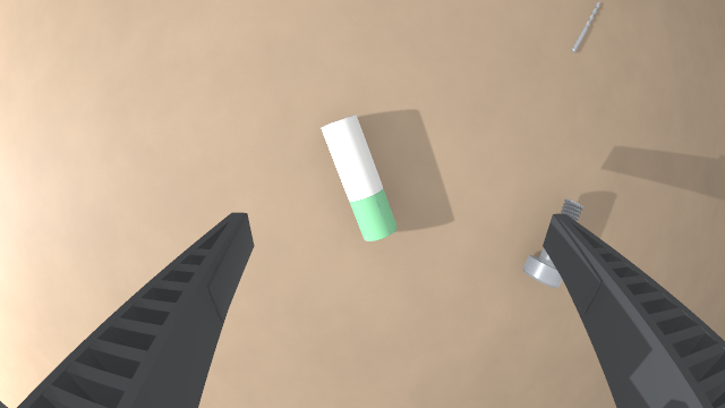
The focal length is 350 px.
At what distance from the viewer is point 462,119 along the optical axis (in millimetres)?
210

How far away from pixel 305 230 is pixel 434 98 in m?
0.114

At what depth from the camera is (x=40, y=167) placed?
0.179 metres

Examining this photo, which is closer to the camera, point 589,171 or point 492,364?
point 589,171

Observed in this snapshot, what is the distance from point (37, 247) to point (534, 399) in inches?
17.77

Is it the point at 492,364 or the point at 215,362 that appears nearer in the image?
the point at 215,362

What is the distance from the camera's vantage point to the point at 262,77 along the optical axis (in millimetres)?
191

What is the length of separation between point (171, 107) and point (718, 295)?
0.659 metres

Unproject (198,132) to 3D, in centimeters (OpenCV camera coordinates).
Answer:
(-9.9, -4.3, 19.2)

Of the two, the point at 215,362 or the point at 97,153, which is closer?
the point at 97,153

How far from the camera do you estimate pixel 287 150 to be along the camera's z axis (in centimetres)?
20.1

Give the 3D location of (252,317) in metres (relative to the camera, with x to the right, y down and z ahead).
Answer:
(-0.074, 0.077, 0.219)

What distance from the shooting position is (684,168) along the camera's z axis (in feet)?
0.801

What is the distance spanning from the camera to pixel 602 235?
0.792 feet

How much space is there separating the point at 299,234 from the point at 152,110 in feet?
0.403

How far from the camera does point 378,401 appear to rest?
0.245 m

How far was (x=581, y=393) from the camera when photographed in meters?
0.280
